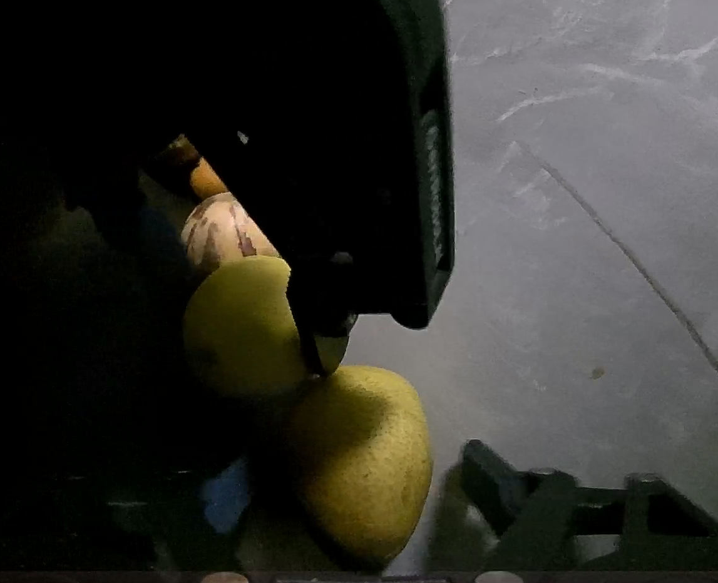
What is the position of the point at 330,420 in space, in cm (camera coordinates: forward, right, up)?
(12.2, -0.8, -3.5)

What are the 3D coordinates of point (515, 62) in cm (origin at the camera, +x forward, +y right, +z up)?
(18.3, 6.9, 10.4)

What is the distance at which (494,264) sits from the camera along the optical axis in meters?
0.163

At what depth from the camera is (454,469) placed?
14.9 centimetres

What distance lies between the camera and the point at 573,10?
166 millimetres

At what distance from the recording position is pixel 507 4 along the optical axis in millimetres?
197

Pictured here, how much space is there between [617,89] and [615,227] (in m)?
0.058

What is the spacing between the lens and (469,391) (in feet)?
0.510

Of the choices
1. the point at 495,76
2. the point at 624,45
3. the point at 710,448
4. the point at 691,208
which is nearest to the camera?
the point at 710,448

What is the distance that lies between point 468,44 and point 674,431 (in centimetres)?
19.6

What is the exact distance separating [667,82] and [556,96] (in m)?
0.047

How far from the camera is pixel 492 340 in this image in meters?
0.155

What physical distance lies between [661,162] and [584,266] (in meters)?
0.045

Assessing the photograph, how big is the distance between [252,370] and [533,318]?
0.296ft

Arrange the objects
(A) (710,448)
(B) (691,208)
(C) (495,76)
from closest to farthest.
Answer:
(A) (710,448), (B) (691,208), (C) (495,76)

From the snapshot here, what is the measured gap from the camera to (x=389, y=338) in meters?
0.190

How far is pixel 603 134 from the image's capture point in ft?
0.471

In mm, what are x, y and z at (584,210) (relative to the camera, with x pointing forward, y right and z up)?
(143, 75, 29)

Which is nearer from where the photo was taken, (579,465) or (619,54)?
(579,465)

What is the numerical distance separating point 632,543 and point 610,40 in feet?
0.585

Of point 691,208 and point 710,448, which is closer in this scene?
point 710,448

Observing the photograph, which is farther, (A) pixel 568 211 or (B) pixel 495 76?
(B) pixel 495 76

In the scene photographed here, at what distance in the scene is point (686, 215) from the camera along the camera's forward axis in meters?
0.115
